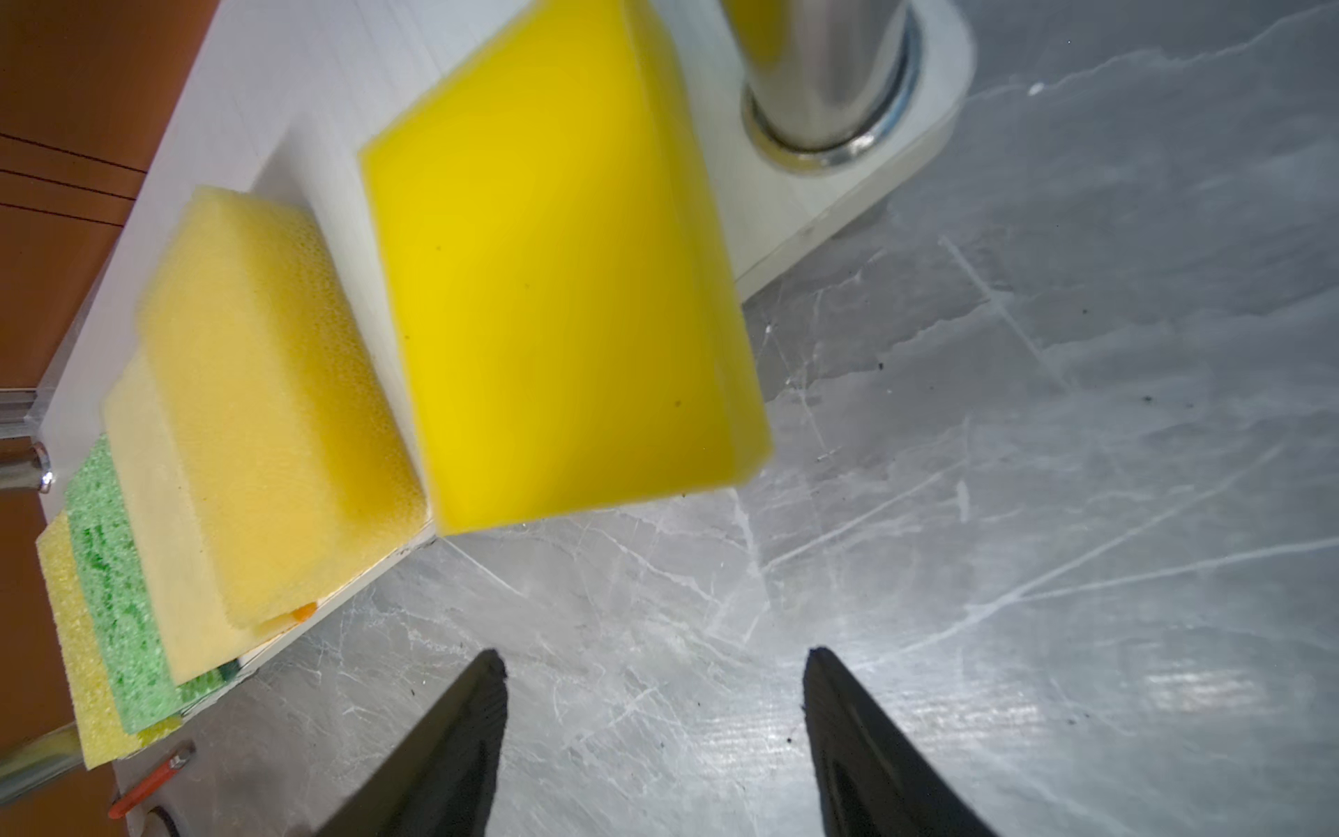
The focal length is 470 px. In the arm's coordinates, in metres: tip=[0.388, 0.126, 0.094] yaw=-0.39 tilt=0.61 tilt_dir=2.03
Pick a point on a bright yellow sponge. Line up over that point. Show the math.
Bright yellow sponge: at (565, 276)
Going straight down, the gripper lands at: (755, 542)
Offset right in the picture ~ -0.015 m
Offset up in the picture ~ 0.073 m
Picture right, in the arm's axes = (cos(yaw), sin(yaw)) = (cos(-0.39), sin(-0.39)) = (0.925, -0.380)
Picture up, in the arm's axes = (-sin(yaw), cos(yaw)) = (0.380, 0.925)
Move = offset right * picture right + offset up * picture up = -0.015 * (0.925, -0.380) + 0.073 * (0.380, 0.925) = (0.014, 0.073) m
Target = tip + move = (0.388, 0.126) + (0.014, 0.073) = (0.402, 0.199) m
Length of the move = sqrt(0.014**2 + 0.073**2) = 0.074 m
Already lined up (within 0.02 m)? 0.074 >= 0.02, so no
